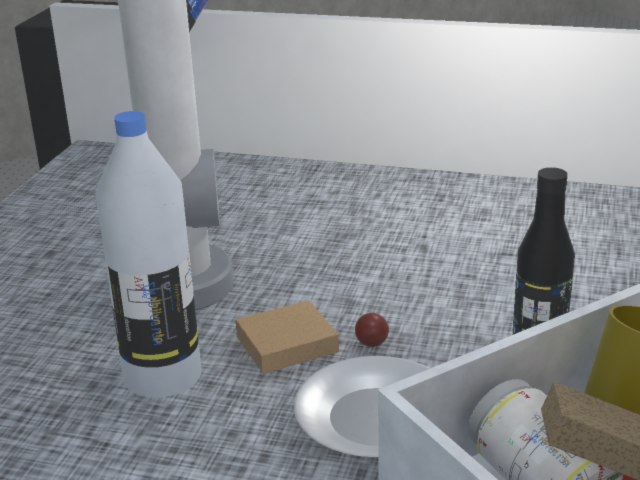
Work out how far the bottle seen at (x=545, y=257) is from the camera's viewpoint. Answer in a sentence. The camera is 107.8 centimetres from the bottle seen at (x=545, y=257).
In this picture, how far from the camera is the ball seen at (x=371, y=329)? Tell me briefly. About 117.8 centimetres from the camera.
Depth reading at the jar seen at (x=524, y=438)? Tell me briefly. Somewhere near 90.7 centimetres.
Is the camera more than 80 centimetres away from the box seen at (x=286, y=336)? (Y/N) Y
